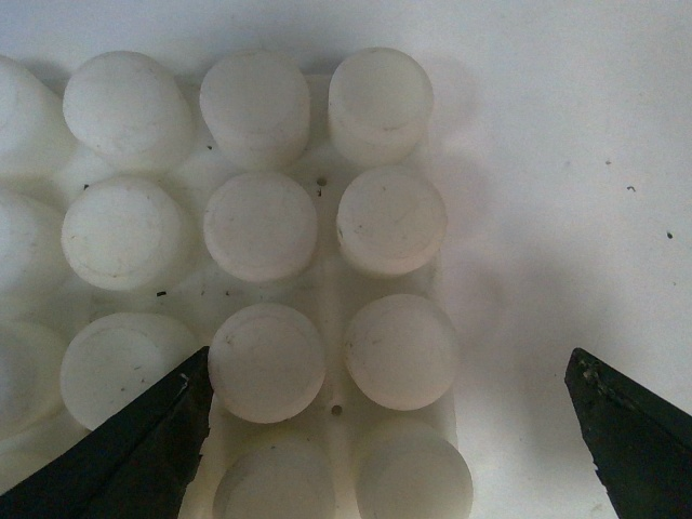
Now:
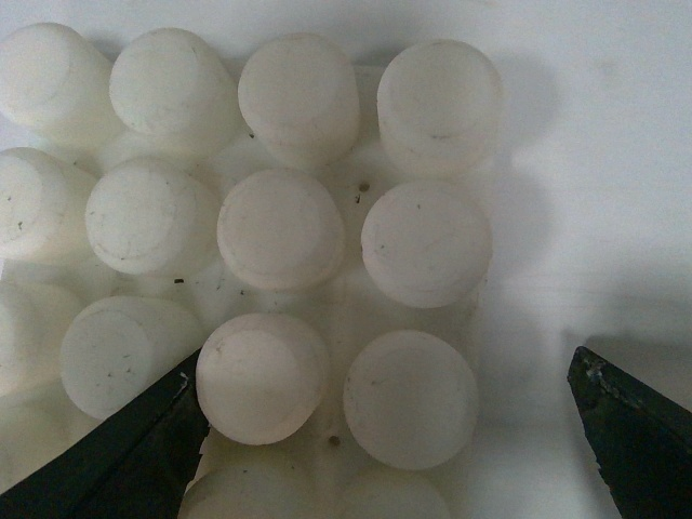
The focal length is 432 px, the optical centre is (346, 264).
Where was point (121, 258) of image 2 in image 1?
moved
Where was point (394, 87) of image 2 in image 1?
moved
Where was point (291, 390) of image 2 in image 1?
moved
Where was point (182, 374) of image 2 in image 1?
on the gripper
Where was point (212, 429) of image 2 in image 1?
moved
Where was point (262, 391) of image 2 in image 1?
moved
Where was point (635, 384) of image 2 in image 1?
on the gripper
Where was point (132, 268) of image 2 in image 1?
moved
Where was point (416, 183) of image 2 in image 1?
moved
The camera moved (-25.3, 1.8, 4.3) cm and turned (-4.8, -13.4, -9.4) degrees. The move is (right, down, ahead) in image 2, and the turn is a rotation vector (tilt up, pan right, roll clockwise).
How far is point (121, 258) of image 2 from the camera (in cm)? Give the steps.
In image 1: it moved, so can't triangulate
Estimated depth ~ 9.5 cm
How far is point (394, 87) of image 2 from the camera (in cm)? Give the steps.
In image 1: it moved, so can't triangulate
Estimated depth ~ 8.8 cm
